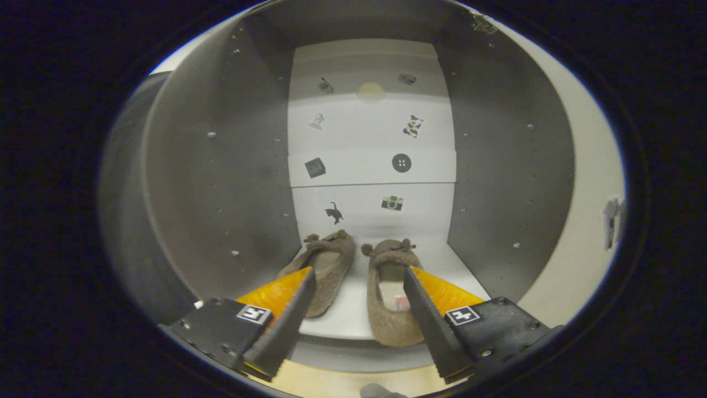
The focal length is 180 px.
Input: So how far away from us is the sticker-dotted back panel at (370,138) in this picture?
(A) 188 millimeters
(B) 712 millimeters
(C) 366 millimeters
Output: (C)
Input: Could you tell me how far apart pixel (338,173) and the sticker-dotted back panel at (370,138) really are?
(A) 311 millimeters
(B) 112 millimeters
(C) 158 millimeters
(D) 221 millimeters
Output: (B)
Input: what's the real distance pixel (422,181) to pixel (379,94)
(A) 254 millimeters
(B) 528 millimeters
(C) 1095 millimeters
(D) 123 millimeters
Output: (A)
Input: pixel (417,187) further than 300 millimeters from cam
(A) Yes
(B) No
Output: (A)
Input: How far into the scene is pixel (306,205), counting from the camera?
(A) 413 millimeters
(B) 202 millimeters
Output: (A)
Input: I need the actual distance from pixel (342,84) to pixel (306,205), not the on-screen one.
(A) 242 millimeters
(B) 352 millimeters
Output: (B)
